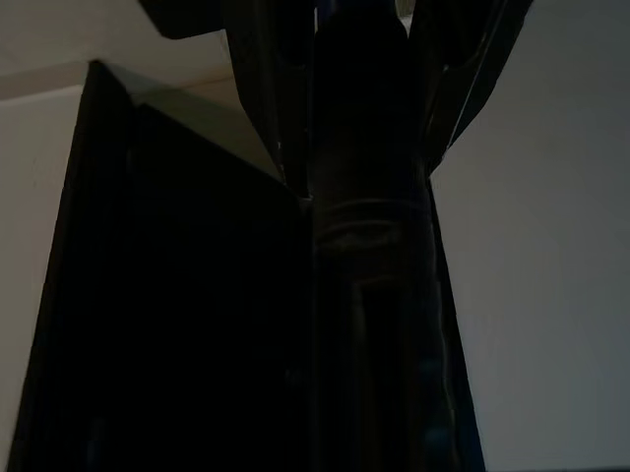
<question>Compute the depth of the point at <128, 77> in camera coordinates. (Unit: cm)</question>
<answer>79.9 cm</answer>
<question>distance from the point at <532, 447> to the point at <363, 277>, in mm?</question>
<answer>506 mm</answer>
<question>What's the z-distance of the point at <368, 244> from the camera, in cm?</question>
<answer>6.4 cm</answer>
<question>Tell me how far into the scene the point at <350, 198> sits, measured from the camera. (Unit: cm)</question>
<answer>6.6 cm</answer>
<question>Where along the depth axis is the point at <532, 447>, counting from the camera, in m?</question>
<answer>0.446 m</answer>
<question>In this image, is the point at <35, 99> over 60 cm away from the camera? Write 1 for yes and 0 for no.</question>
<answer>1</answer>
